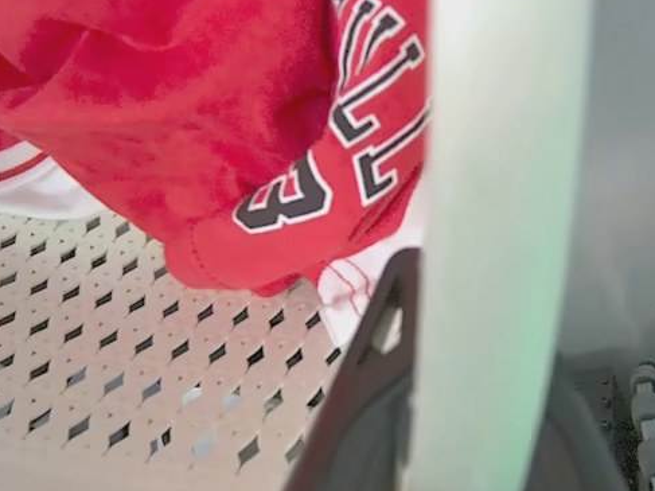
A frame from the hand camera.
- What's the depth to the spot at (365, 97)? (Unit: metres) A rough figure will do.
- ~0.16 metres.
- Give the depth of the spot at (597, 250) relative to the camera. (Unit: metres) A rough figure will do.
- ~0.45 metres.
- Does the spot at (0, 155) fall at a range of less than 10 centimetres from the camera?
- Nope.
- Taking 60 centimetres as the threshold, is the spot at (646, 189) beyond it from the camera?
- Nope.
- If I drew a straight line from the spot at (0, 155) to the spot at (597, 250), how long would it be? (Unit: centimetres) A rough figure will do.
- ~37 centimetres.
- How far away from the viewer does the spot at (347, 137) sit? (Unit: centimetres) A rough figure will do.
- ~16 centimetres.
